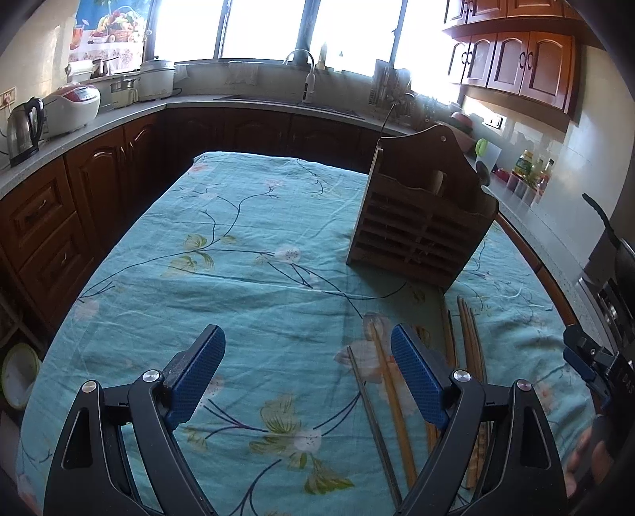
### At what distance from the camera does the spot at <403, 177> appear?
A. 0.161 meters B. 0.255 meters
B

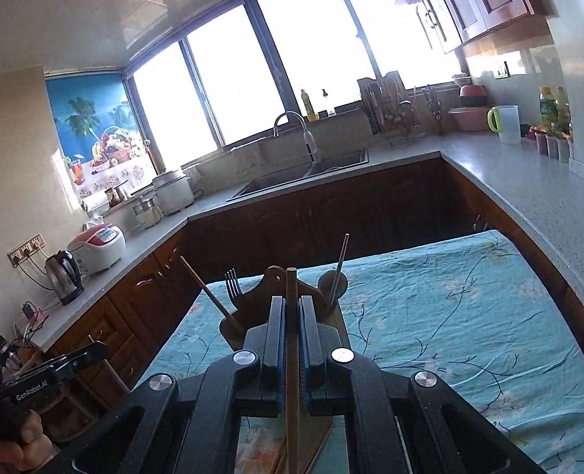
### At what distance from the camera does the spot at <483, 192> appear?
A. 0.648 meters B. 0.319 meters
A

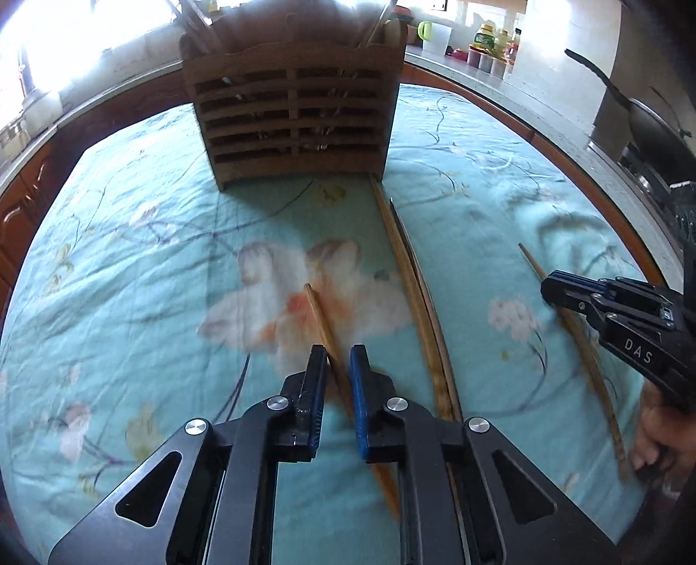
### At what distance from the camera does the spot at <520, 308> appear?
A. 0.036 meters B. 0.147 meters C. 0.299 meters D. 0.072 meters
B

